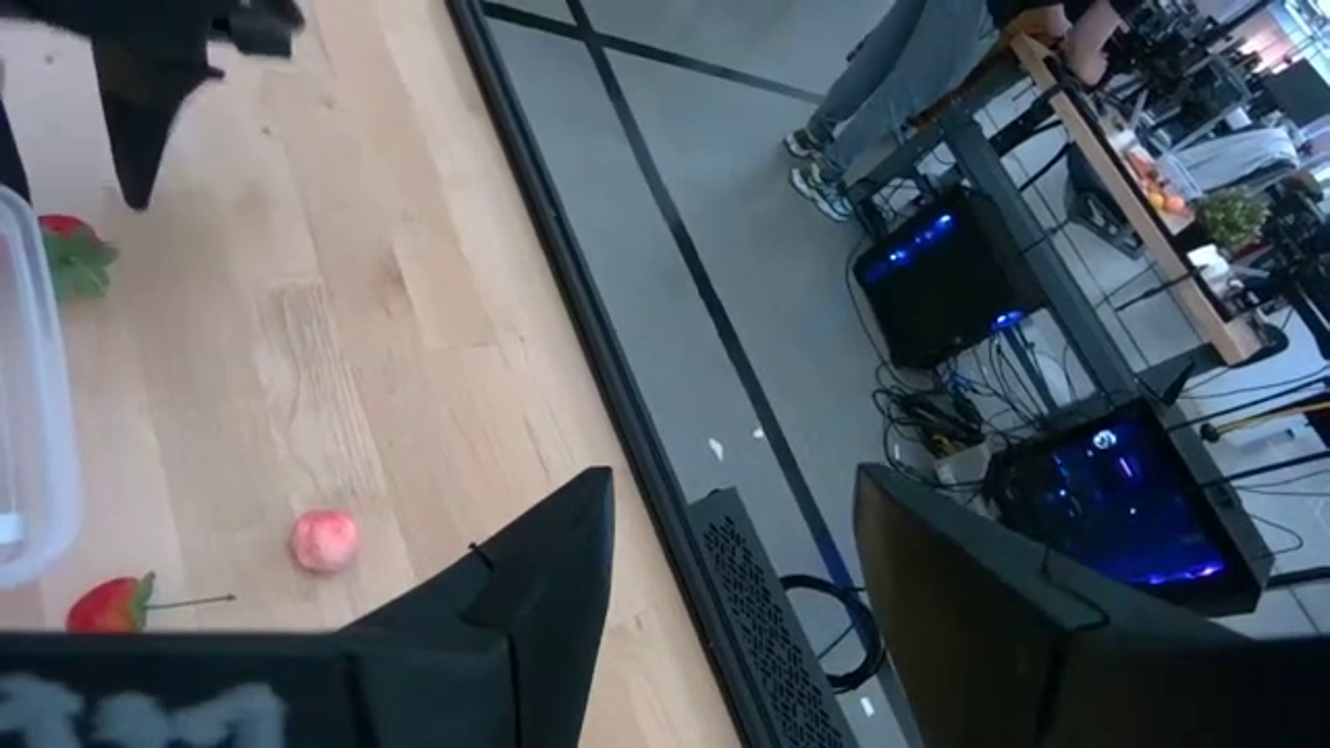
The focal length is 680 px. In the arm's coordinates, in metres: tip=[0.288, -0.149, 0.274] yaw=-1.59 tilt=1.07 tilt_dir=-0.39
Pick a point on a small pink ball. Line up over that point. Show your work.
Small pink ball: at (325, 537)
Where the gripper would land: (344, 708)
Gap right in the image ≈ -0.031 m
Gap up in the image ≈ 0.068 m
Image right, in the arm's axes = (cos(yaw), sin(yaw)) = (cos(-1.59), sin(-1.59)) = (-0.019, -1.000)
Image up, in the arm's axes = (-sin(yaw), cos(yaw)) = (1.000, -0.019)
Move = gap right × image right + gap up × image up = -0.031 × (-0.019, -1.000) + 0.068 × (1.000, -0.019) = (0.069, 0.030) m
New position = tip + move = (0.288, -0.149) + (0.069, 0.030) = (0.357, -0.119) m
Length of the move = √(0.069² + 0.030²) = 0.075 m
Already lined up (within 0.02 m)? 0.075 ≥ 0.02, so no
